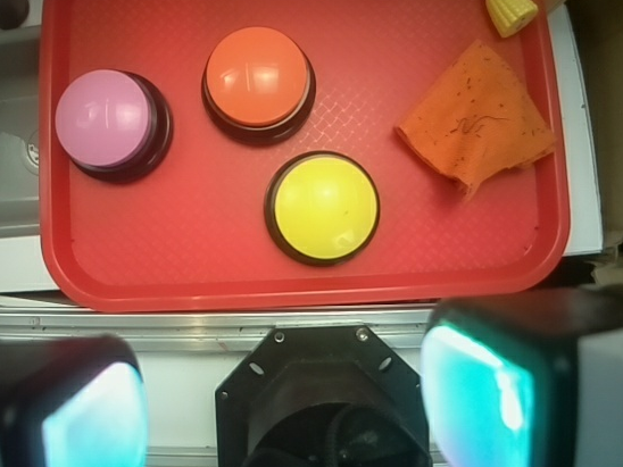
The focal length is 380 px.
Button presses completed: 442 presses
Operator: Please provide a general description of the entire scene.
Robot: A red tray viewed from above holds pink, orange and yellow domed buttons with dark bases, along with an orange cloth and a ridged yellow object near the upper right corner. In the foreground, a black mechanical part and two blurred gripper fingers with glowing bluish-green surfaces are visible.
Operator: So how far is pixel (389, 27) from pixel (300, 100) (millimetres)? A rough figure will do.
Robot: 110
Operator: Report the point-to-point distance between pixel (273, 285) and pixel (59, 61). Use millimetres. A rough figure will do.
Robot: 247
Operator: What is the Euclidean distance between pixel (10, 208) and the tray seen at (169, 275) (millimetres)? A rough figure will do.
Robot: 141
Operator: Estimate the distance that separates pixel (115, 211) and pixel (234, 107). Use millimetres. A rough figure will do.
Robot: 124
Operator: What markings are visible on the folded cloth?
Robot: Small dark specks
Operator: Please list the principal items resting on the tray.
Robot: Three domed buttons, a cloth, a ridged yellow object
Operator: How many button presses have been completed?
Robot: 442 presses
